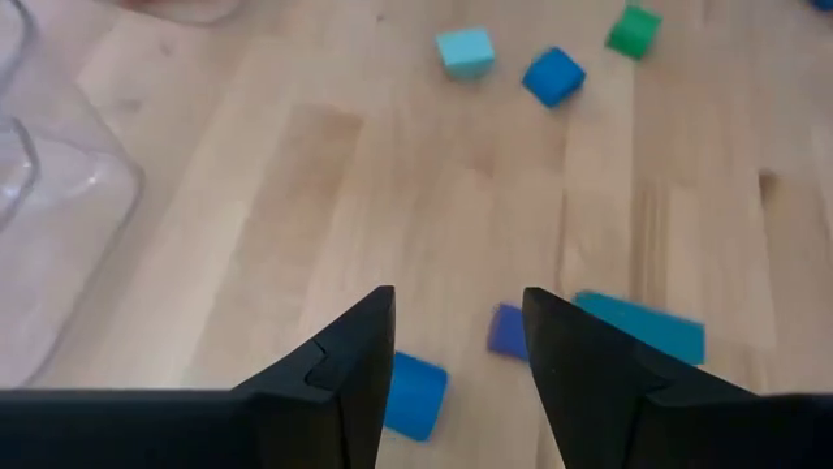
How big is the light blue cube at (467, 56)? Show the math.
Real size ≈ 3.5 cm
Endpoints: (459, 30), (475, 79)
Apparent size = √((475 − 459)² + (79 − 30)²) = 52 px
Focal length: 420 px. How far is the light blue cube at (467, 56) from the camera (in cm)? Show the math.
Distance from the camera = focal length × real size ÷ apparent size = 420 × 3.5 ÷ 52 = 28.3 cm
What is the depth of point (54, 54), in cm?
28.2
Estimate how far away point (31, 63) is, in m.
0.278
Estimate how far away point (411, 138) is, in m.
0.282
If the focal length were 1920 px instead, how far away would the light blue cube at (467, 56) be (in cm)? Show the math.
Distance from the camera = focal length × real size ÷ apparent size = 1920 × 3.5 ÷ 52 = 129.2 cm
